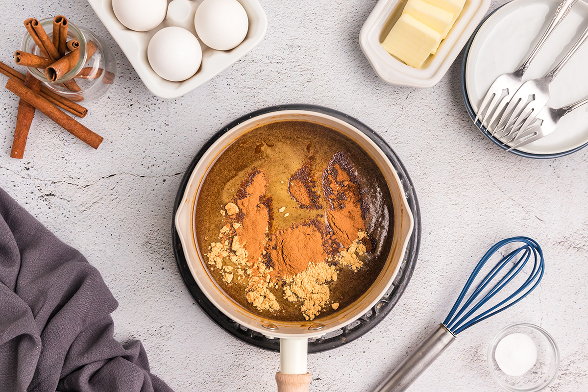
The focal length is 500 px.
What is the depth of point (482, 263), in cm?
43.3
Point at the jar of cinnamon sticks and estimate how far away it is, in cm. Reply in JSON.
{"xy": [66, 59], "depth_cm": 36.7}
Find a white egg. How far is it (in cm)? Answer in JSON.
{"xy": [174, 53], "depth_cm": 37.4}
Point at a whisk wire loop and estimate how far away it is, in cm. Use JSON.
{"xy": [521, 258], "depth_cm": 44.1}
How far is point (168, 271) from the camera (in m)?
0.429
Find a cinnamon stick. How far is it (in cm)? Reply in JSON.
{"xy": [54, 112], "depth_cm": 41.0}
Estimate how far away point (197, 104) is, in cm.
42.6
